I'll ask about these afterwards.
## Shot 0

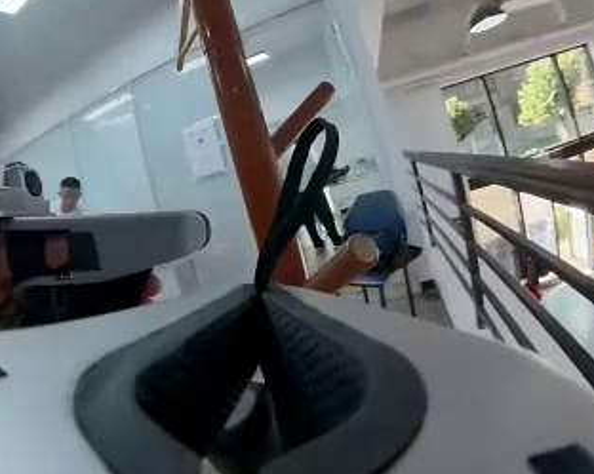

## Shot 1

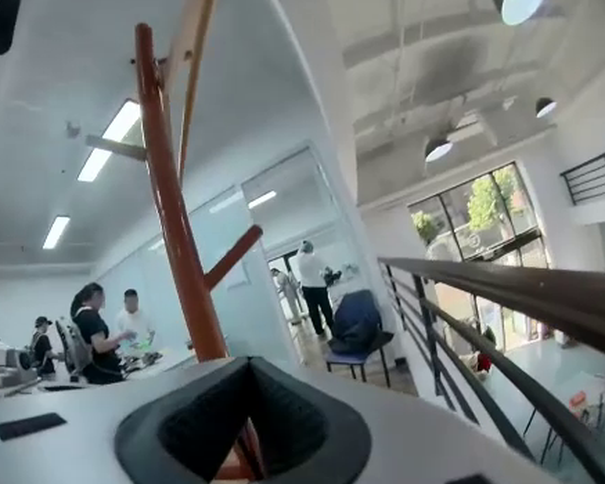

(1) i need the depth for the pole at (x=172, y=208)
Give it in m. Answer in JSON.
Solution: {"value_m": 0.20}
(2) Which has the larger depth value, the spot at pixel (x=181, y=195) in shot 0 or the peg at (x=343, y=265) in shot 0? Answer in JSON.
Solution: {"value": "spot at pixel (x=181, y=195) in shot 0"}
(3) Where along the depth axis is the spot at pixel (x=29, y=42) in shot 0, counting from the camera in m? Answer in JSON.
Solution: {"value_m": 1.80}
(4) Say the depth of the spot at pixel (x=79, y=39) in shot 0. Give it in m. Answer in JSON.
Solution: {"value_m": 2.04}
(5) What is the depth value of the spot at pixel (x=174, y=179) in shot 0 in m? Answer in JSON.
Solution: {"value_m": 2.33}
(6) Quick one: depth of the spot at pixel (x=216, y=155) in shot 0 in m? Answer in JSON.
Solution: {"value_m": 2.18}
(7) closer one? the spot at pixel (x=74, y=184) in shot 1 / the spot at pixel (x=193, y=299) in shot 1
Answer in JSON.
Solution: {"value": "spot at pixel (x=193, y=299) in shot 1"}
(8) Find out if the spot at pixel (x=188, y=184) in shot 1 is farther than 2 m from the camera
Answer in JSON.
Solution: {"value": true}
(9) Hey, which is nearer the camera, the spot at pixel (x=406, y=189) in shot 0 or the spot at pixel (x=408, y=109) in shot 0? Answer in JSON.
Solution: {"value": "spot at pixel (x=406, y=189) in shot 0"}
